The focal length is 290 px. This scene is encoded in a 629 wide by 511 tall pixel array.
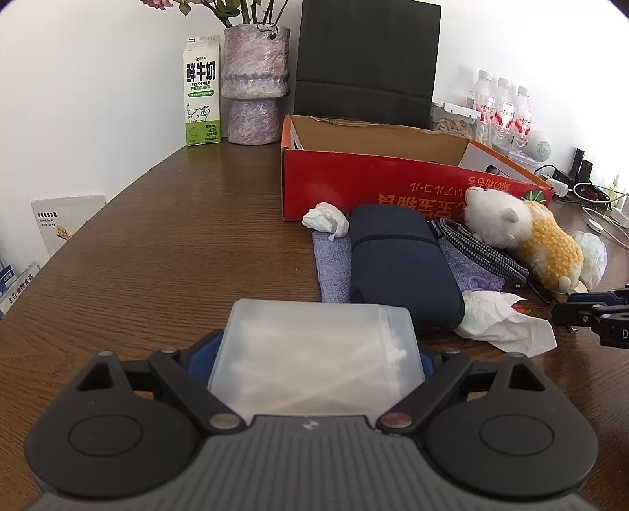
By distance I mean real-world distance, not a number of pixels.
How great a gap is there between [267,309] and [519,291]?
21.8cm

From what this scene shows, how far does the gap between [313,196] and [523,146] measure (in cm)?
62.4

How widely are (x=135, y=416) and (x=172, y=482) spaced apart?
2.4 cm

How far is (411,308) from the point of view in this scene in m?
0.152

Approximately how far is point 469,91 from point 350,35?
32.2 centimetres

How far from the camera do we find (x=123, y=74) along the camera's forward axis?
0.504 metres

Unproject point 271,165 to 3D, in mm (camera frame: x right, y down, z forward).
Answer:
(-60, -149, 425)

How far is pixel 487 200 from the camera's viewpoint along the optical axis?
0.213 metres

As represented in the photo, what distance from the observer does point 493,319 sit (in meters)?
0.153

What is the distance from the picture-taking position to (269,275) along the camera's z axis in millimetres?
217

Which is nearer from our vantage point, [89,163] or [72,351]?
[72,351]

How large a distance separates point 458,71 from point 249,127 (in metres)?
0.486

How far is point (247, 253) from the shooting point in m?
0.238

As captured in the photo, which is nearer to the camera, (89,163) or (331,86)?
(331,86)

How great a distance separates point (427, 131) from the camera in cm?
43.7

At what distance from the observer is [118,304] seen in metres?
0.180

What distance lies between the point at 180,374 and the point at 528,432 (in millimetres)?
95

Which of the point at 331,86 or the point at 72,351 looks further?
the point at 331,86

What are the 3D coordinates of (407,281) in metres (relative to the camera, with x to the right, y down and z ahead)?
(0.057, 0.010, 0.168)

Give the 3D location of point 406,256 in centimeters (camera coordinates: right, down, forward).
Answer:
(6.2, -0.5, 18.6)

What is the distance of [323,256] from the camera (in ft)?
0.735

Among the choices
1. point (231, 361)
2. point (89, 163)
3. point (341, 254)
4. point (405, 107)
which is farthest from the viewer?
point (89, 163)

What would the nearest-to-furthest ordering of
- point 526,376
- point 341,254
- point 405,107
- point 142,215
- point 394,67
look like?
point 526,376, point 341,254, point 142,215, point 394,67, point 405,107
